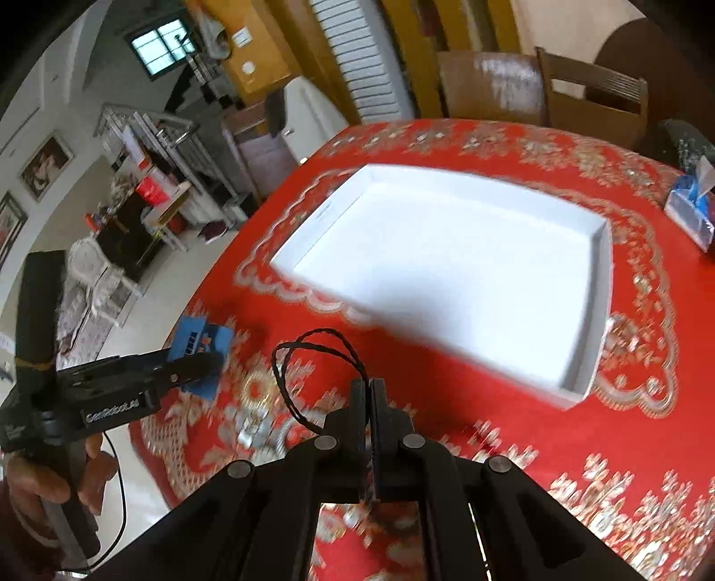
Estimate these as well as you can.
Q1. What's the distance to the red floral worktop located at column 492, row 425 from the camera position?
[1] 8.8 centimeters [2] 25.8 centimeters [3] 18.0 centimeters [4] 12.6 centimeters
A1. 3

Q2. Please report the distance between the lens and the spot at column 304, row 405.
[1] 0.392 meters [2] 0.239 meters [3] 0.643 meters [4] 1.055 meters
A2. 2

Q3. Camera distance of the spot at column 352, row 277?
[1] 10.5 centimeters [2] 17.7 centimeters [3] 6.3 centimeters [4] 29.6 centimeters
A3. 4

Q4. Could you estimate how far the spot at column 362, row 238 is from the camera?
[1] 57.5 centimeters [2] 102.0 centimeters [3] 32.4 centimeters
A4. 3

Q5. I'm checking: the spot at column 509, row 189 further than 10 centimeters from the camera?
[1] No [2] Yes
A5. 2

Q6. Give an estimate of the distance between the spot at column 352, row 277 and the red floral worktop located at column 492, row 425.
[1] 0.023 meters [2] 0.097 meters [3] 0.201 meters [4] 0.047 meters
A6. 3

